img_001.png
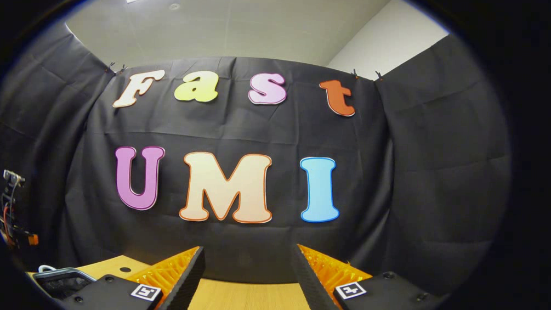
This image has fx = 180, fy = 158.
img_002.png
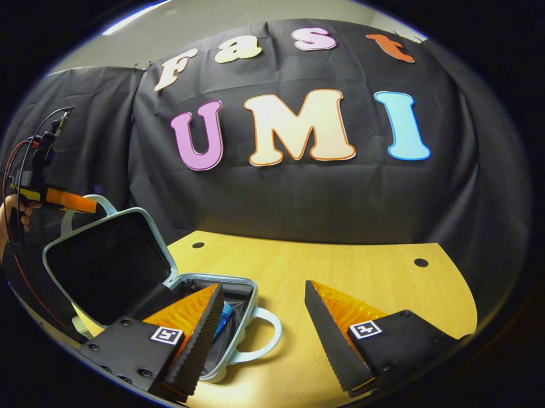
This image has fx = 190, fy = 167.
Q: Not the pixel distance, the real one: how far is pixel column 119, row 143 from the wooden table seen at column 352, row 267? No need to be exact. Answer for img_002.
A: 129 cm
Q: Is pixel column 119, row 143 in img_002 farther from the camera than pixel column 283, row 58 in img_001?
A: no
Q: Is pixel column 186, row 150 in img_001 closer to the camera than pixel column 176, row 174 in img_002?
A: yes
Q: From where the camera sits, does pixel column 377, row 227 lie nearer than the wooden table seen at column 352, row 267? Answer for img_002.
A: no
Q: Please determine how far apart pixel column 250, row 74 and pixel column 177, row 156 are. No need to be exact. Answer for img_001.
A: 65 cm
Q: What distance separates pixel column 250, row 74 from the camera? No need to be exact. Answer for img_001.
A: 90 cm
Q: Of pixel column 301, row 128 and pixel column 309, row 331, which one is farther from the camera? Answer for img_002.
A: pixel column 301, row 128
